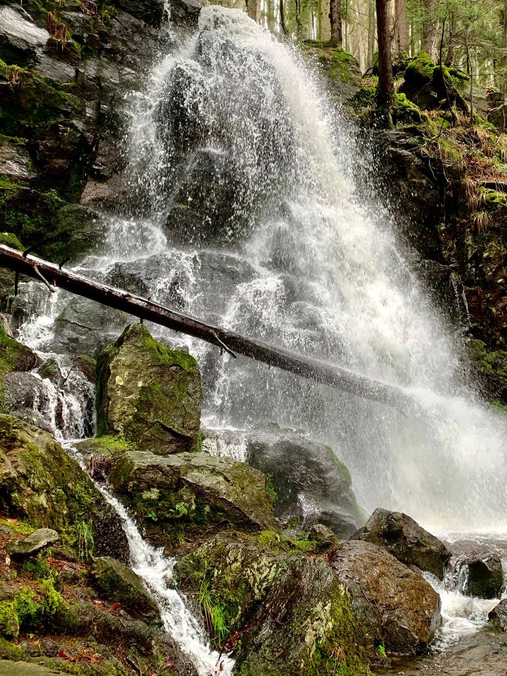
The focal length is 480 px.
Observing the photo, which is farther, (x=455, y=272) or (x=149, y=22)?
(x=149, y=22)

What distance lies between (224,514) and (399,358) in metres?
7.30

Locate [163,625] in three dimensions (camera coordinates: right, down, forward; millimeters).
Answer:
(-641, 2067, 3461)

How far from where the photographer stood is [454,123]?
571 inches

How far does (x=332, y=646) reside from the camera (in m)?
3.40

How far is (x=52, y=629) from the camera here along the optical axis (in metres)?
2.69

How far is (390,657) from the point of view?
3902 millimetres

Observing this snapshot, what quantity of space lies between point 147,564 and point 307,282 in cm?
855

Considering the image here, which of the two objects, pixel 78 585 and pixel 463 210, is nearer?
pixel 78 585

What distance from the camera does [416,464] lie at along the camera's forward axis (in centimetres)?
905

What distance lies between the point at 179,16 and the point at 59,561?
58.4 ft

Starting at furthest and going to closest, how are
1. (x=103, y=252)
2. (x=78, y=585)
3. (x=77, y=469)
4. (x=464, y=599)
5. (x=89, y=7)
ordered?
(x=89, y=7) → (x=103, y=252) → (x=464, y=599) → (x=77, y=469) → (x=78, y=585)

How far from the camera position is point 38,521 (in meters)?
3.46

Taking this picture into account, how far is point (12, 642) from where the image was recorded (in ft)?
7.63

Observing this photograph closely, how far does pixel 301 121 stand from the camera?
14695 millimetres

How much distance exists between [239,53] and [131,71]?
362cm

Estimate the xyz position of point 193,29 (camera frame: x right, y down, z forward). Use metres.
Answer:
(-1.97, -10.41, 16.32)

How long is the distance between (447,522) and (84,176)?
37.1 feet

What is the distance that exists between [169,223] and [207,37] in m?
7.66

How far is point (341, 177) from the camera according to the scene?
546 inches

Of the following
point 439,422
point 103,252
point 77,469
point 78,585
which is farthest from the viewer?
point 103,252

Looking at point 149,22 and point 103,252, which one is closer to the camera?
point 103,252

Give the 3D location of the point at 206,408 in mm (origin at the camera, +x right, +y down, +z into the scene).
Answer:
(-871, 1326, 9008)
